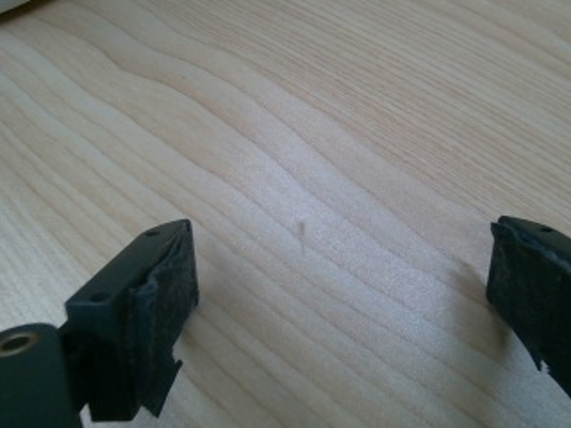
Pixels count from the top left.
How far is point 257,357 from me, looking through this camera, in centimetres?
It's 9.7 cm away.
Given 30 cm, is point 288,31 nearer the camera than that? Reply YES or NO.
YES
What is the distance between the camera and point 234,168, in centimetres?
The camera is 12.6 cm from point 234,168.
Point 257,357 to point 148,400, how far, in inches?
Around 1.4 in.
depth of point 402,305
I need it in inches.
Close to 4.0 in.
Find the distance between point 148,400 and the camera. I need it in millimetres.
The camera is 65 mm from point 148,400.
